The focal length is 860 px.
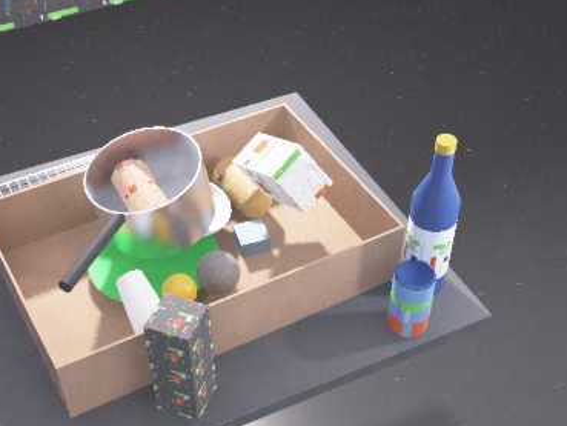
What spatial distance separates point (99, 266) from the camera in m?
1.498

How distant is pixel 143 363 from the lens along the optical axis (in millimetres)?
1295

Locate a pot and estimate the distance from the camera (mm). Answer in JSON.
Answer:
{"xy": [155, 225], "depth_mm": 1393}

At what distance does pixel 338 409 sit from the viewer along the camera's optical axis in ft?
6.981

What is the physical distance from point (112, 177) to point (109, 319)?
247 mm

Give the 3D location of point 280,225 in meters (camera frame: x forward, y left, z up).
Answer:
(1.602, 0.006, -0.023)

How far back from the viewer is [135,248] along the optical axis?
4.724ft

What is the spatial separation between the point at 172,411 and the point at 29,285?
1.242ft

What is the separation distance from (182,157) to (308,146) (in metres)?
0.252

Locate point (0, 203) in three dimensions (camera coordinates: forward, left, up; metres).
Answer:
(1.483, 0.482, 0.015)

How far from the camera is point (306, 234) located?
158.4cm

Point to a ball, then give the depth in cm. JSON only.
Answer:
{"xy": [218, 272], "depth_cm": 140.1}

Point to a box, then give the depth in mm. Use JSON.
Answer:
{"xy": [283, 171], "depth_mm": 1396}

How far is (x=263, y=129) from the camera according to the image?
1693mm

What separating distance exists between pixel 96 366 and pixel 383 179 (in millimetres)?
1697

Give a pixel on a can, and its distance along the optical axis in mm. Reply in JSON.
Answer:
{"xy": [411, 297], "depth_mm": 1336}

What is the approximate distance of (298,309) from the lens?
55.73 inches

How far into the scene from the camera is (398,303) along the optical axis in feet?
4.457
